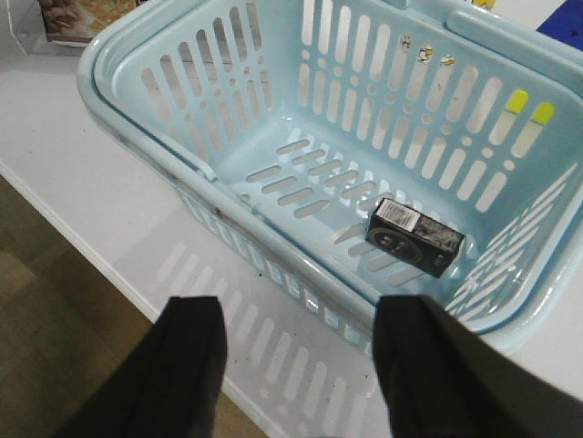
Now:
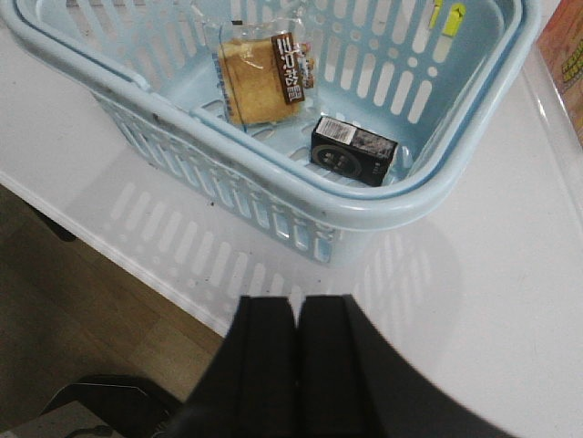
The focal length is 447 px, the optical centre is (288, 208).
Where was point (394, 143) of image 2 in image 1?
[461, 236]
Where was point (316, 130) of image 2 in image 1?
[376, 213]
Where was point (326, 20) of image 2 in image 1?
[396, 100]
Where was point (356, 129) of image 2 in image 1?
[420, 215]
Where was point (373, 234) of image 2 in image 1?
hidden
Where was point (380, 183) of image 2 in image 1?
[441, 274]
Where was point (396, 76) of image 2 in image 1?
[467, 163]
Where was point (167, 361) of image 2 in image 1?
hidden
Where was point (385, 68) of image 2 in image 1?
[456, 155]
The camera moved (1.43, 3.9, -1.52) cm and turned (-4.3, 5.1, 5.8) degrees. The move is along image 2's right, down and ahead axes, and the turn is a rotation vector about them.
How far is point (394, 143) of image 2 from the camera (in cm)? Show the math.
Same point in image 1: (461, 236)
Lens distortion: small
Without the rotation = (461, 236) rotated by (4.3, -5.1, -5.8) degrees = (417, 187)
Parallax in y = 187 - 143 = 44 px
Pixels from centre = 187 - 208 = -21 px
Depth = (focal length * move down - pixels from centre * move ahead) / parallax = (447 * 3.9 - (-21) * (-1.52)) / 44 = (1743.3 - 31.92) / 44 = 1711.38 / 44 = 38.9 cm
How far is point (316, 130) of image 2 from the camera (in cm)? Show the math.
Same point in image 1: (376, 213)
Lens distortion: small
Without the rotation = (376, 213) rotated by (4.3, -5.1, -5.8) degrees = (334, 173)
Parallax in y = 173 - 130 = 43 px
Pixels from centre = 173 - 208 = -35 px
Depth = (focal length * move down - pixels from centre * move ahead) / parallax = (447 * 3.9 - (-35) * (-1.52)) / 43 = (1743.3 - 53.2) / 43 = 1690.1 / 43 = 39.3 cm
